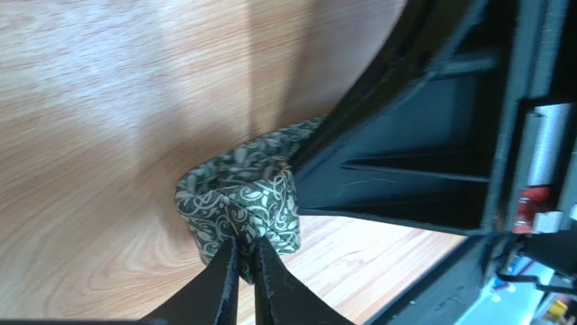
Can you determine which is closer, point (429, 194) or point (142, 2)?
point (142, 2)

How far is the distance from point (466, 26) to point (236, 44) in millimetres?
73

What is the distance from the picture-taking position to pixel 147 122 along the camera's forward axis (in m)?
0.137

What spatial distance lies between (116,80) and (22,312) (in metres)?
0.081

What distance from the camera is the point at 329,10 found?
177 millimetres

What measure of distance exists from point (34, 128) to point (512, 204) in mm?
148

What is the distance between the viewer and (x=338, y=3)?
0.587 ft

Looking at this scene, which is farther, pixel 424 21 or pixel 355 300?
pixel 355 300

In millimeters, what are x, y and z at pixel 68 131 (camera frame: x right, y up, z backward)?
(-64, 9, -120)

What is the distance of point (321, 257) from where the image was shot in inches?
9.74

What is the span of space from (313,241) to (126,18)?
6.05 inches

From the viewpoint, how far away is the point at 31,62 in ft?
0.350

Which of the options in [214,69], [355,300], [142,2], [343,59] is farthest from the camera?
[355,300]

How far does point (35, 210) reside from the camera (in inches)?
4.74

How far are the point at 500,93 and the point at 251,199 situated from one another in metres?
0.080

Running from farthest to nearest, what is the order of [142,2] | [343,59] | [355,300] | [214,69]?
[355,300] > [343,59] > [214,69] > [142,2]

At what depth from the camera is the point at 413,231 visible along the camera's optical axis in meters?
0.325

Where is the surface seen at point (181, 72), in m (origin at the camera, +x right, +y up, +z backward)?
(-0.035, 0.029, -0.139)

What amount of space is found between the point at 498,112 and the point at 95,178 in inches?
4.91

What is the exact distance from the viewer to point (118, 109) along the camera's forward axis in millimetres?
128

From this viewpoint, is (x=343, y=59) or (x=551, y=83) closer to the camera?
(x=551, y=83)

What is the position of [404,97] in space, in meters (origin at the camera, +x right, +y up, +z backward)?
(0.034, 0.019, -0.134)

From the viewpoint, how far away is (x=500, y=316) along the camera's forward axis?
0.653 m
